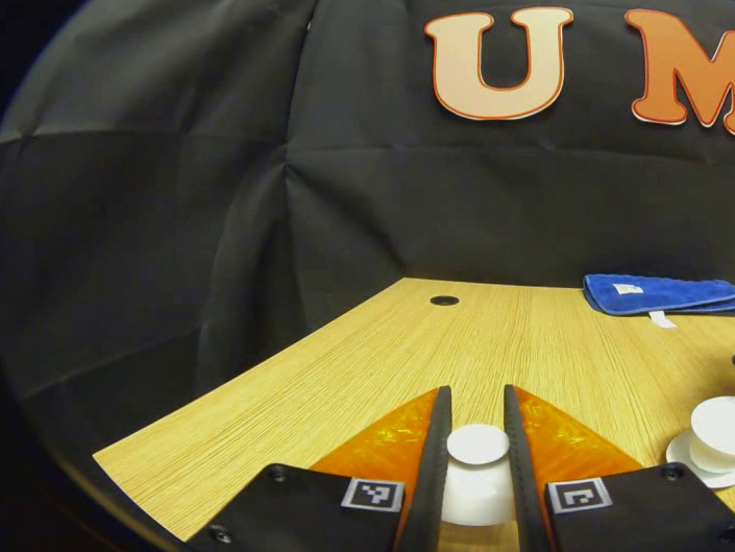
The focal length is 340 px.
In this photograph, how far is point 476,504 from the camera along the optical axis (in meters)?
0.075

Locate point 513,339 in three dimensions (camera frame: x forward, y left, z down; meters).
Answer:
(0.456, -0.212, 0.112)

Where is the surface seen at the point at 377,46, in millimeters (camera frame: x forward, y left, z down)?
(629, 27, -612)

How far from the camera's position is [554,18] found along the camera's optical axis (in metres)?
0.423

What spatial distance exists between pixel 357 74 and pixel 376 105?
4.22 inches

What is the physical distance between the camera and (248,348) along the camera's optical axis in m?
0.666

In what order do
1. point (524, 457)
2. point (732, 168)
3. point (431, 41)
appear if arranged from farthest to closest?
1. point (431, 41)
2. point (732, 168)
3. point (524, 457)

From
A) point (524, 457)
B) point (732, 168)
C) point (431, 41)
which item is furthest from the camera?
point (431, 41)

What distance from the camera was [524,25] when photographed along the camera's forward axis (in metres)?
0.468

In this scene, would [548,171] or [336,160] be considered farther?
[336,160]

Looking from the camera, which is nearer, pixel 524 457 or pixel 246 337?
pixel 524 457

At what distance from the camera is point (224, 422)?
0.928ft

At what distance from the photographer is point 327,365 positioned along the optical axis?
0.403 metres

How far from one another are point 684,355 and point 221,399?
1.944 ft

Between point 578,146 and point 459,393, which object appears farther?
point 578,146

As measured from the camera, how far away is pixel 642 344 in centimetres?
36.0

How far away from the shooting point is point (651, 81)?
36.7 centimetres

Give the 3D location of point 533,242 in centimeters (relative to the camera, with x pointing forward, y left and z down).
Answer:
(64.6, -35.2, -8.0)

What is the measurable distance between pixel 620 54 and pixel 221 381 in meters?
1.097

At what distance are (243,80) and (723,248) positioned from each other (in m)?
1.097

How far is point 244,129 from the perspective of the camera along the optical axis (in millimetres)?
588

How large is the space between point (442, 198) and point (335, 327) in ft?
1.330

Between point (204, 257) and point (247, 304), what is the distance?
146 millimetres
